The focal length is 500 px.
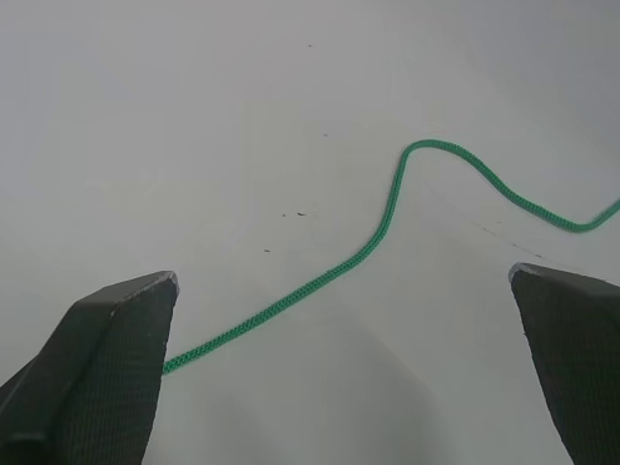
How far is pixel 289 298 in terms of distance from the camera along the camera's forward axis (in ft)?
0.510

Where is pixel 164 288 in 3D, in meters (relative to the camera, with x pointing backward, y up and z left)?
(-0.096, -0.011, 0.028)

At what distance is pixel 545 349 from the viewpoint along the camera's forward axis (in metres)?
0.090

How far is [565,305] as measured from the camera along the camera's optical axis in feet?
0.272

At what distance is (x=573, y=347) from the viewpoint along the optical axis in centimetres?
8.0

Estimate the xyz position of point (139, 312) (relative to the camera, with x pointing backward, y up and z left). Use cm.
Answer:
(-8.0, -1.3, 2.8)

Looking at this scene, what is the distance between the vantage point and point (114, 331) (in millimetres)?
70

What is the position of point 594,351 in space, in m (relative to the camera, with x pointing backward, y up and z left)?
(-0.074, -0.018, -0.043)

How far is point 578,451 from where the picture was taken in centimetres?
7.8

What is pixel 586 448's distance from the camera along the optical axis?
0.248 feet

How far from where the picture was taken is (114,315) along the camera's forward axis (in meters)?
0.071

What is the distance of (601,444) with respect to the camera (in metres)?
0.072
